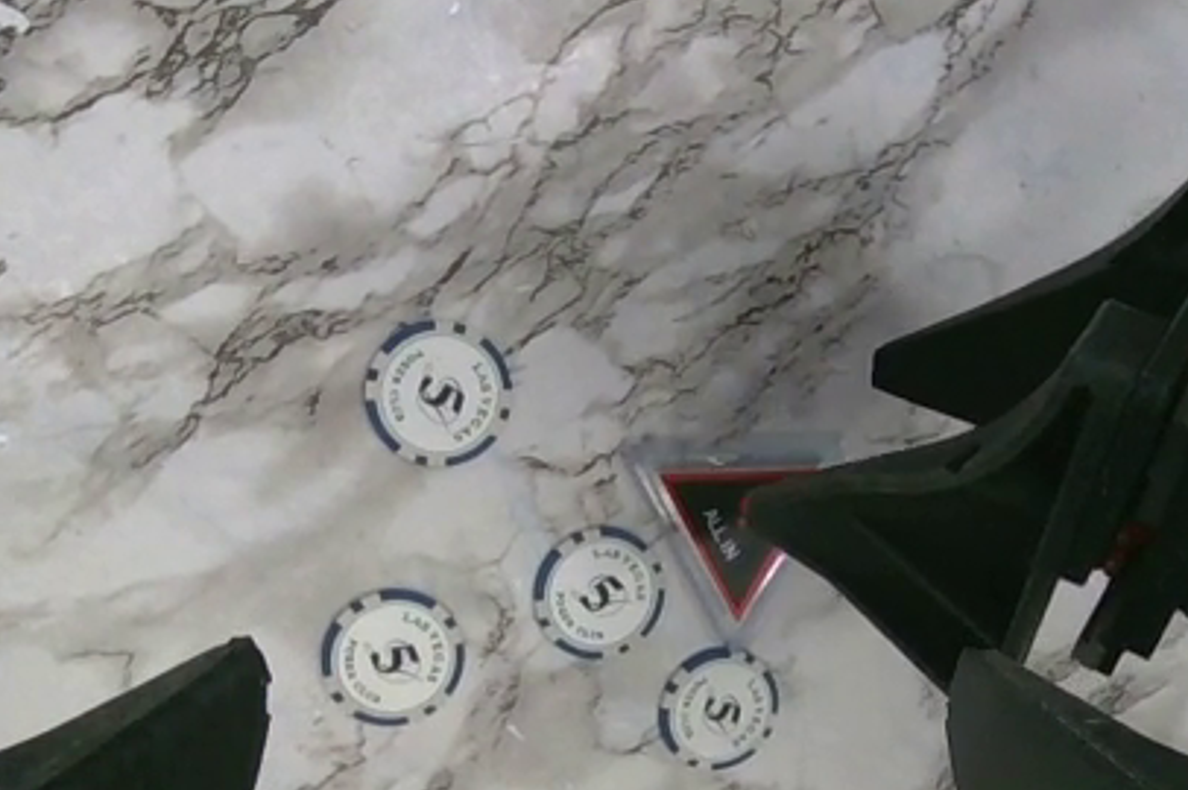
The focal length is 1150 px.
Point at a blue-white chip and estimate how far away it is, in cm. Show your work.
Pixel: (443, 387)
Endpoints: (376, 359), (498, 429)
Span in pixels = √((498 - 376)² + (429 - 359)²) = 141 px
Real span ≈ 3.8 cm
Distance from the camera = focal length · real span / span in pixels = 1150 · 3.8 / 141 = 31.0 cm
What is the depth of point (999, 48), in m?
0.351
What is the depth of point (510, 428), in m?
0.326
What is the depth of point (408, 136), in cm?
30.1
